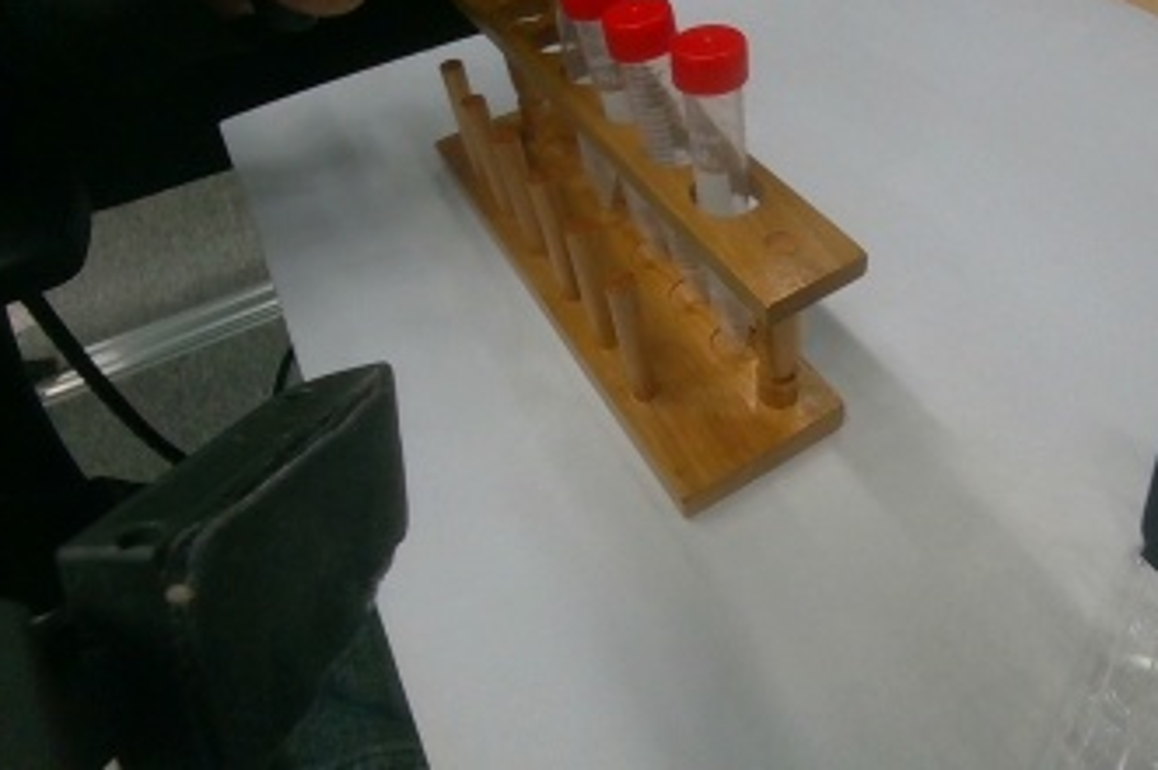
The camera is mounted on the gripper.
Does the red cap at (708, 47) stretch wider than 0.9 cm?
Yes
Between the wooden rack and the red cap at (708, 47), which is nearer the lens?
The red cap
